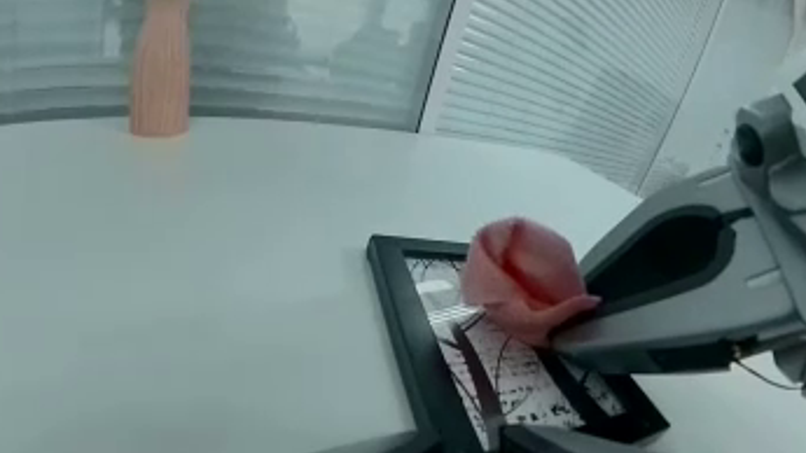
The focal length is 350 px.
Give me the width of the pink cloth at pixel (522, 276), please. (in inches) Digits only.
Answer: 2.1
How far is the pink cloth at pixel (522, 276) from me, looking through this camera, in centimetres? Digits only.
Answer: 14.4
